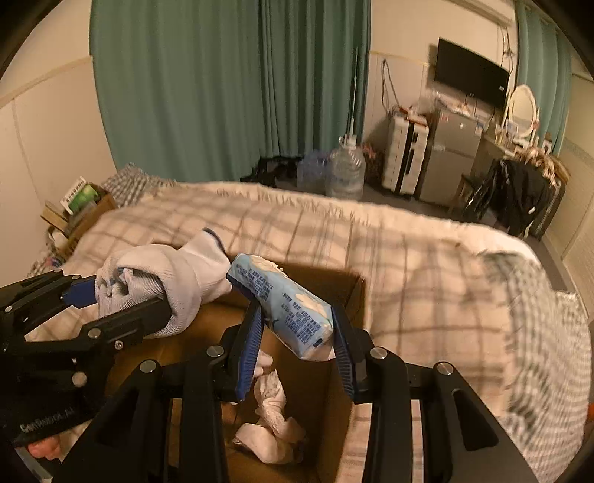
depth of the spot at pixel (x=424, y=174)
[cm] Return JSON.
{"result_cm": 152.3}

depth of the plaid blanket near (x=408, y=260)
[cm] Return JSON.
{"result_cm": 30.7}

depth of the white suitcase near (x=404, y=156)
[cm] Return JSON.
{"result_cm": 146.3}

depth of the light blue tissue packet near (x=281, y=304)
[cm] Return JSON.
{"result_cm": 10.7}

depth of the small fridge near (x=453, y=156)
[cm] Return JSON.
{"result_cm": 133.4}

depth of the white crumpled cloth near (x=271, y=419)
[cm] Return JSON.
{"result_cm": 16.0}

